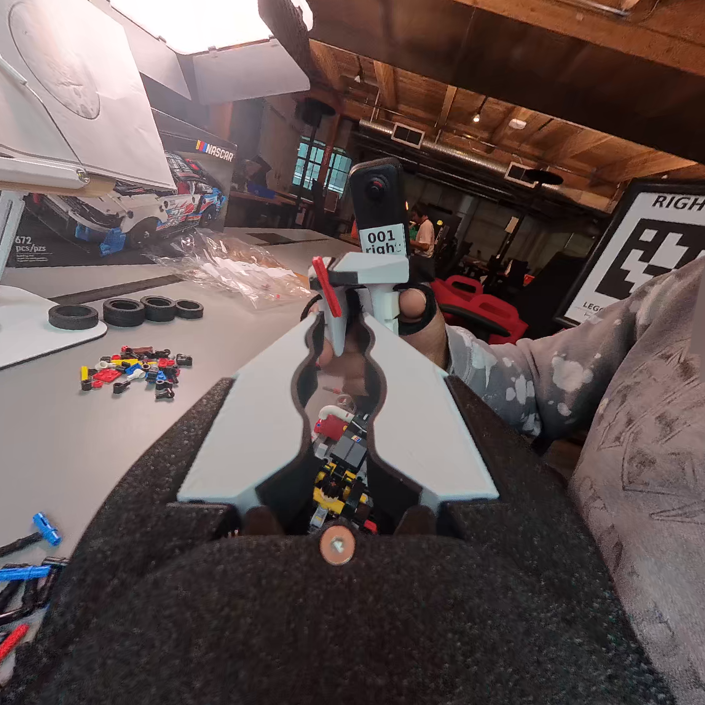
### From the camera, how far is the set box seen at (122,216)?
It's 20.3 in away.

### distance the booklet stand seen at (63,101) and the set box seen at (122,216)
Close to 9.7 in.

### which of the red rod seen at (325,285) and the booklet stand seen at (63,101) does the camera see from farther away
The more distant is the booklet stand.

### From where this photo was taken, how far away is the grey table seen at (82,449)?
Around 9.0 in.

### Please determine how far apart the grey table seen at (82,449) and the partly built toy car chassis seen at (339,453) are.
The distance is about 7.6 in.

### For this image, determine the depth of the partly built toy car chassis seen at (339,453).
Maybe 8.9 in.

